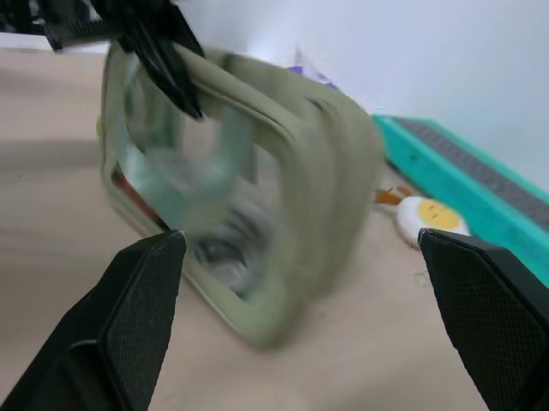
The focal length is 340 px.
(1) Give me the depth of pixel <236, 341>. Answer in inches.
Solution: I'd say 8.5in.
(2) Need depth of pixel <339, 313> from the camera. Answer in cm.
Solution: The camera is 25.5cm from pixel <339, 313>.
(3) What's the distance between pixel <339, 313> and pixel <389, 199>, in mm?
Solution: It comes to 199mm.
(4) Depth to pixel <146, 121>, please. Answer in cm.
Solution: Close to 25.0cm.
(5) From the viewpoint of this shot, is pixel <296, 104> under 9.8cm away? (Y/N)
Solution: N
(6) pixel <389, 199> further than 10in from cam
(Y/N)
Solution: Y
